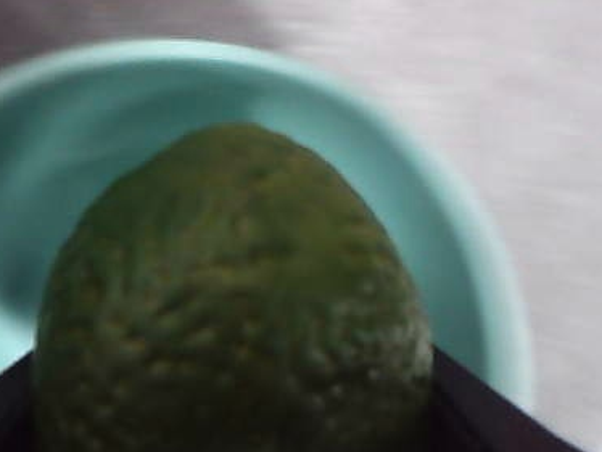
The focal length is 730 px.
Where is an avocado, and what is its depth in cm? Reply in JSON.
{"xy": [234, 351], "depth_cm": 7.7}
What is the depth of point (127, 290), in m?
0.080
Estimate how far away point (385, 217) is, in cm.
18.6
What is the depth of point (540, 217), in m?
0.205
